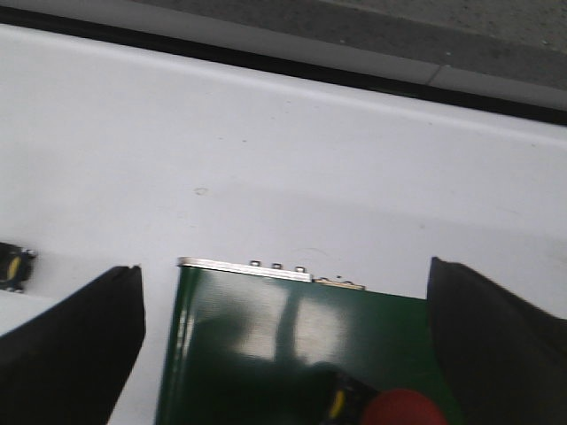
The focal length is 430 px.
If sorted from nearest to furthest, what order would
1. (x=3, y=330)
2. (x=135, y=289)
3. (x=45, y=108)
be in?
(x=135, y=289), (x=3, y=330), (x=45, y=108)

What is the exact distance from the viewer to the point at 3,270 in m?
0.267

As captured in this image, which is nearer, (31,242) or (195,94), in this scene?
(31,242)

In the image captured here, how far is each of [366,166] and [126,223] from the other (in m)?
0.196

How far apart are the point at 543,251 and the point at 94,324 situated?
375 millimetres

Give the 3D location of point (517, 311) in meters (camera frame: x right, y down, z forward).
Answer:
(0.042, 0.021, 0.079)

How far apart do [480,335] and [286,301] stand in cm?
17.7

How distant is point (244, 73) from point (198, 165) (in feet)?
0.307

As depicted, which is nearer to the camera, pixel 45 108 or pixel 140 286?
pixel 140 286

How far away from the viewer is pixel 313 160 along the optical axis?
1.184 ft

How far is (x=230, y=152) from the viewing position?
13.89 inches

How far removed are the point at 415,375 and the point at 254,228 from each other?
0.492ft

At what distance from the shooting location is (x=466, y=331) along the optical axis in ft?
0.302

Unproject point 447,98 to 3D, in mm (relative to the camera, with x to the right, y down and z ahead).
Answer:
(148, -85, 395)

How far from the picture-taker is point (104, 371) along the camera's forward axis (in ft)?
0.289

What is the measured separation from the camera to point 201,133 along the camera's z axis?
35.5cm

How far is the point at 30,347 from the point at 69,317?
1.0cm

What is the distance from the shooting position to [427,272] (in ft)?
1.122

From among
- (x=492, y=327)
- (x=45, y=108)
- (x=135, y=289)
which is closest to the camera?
(x=492, y=327)

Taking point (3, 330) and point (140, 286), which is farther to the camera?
point (3, 330)

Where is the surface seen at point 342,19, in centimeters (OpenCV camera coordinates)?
(4.1, -12.2, 30.7)

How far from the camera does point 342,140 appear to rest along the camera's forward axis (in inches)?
14.59

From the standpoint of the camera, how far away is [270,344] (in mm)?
248
